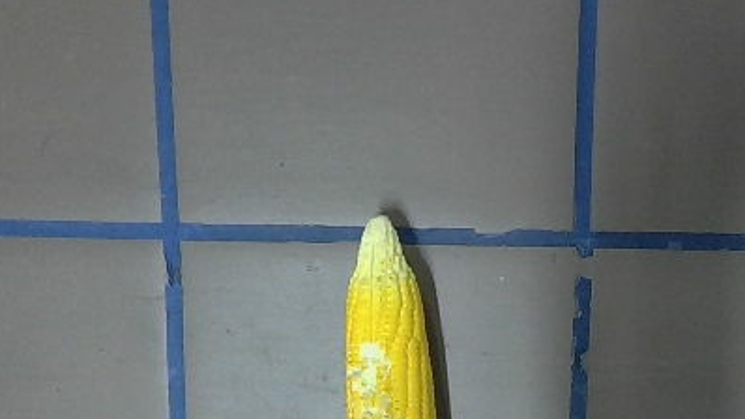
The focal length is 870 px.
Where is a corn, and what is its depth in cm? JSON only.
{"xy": [388, 391], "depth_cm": 47.2}
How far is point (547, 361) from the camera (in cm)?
51.3
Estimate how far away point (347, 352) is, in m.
0.514
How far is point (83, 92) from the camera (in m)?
0.490
